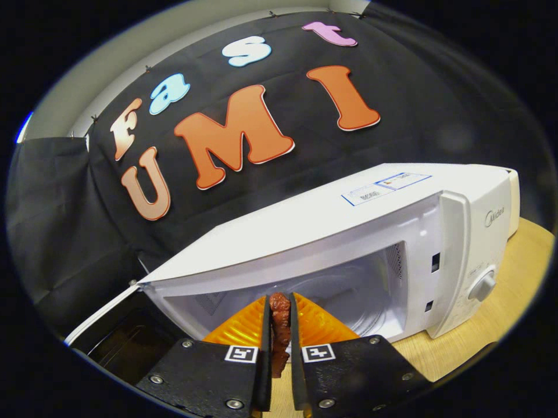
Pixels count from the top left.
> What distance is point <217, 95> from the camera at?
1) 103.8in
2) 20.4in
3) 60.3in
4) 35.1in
2
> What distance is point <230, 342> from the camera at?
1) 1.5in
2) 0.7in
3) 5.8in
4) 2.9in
4
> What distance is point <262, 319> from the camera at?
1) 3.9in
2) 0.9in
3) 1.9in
1
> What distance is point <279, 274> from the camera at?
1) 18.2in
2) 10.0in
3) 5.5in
3
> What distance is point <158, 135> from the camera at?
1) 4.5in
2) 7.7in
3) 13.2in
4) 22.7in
4
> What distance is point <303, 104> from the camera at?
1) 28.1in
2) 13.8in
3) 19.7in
3
